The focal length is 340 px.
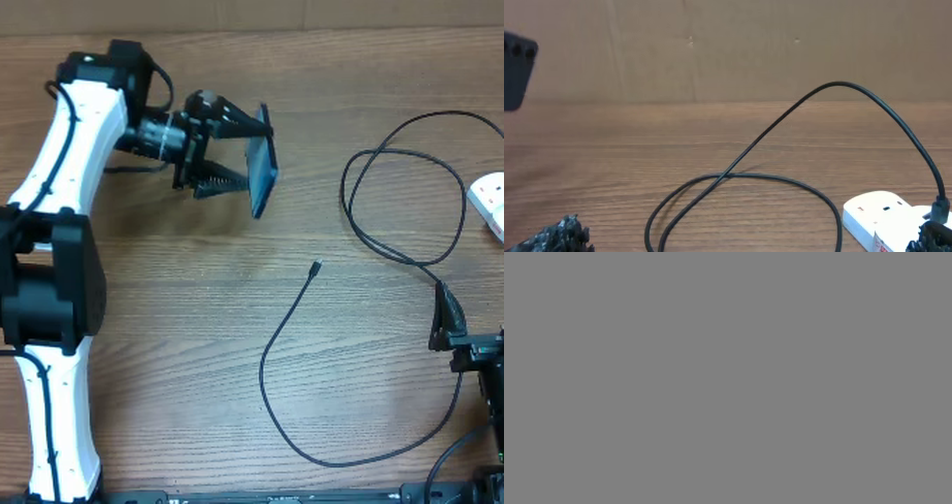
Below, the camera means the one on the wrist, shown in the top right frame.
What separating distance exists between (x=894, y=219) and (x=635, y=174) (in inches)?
12.59

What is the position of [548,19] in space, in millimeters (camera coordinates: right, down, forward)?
(-327, -195, 633)

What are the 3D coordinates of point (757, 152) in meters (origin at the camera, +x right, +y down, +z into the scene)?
(0.043, 0.037, 0.476)

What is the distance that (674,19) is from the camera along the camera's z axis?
1.950ft

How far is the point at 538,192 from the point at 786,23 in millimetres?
443

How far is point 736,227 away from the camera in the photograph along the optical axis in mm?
352

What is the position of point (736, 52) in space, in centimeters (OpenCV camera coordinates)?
(1.7, -13.4, 60.3)

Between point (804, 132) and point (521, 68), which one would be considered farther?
point (804, 132)

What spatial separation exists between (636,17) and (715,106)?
0.695ft

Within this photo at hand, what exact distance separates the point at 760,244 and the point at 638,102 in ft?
1.428

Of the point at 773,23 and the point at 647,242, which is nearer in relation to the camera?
the point at 647,242

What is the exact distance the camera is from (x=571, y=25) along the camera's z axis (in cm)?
63.1

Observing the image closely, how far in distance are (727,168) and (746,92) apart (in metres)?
0.238

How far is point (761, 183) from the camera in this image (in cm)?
41.3

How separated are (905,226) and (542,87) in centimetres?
69.8

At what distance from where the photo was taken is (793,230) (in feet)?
1.113

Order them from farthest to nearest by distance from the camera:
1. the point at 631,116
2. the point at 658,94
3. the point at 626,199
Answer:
1. the point at 658,94
2. the point at 631,116
3. the point at 626,199

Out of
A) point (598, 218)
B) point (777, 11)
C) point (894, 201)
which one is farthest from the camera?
point (777, 11)

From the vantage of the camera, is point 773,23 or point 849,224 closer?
point 849,224

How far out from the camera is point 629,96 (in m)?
0.679

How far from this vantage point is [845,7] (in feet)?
1.759

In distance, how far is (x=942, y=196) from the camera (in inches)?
9.62

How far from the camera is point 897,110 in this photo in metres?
0.552
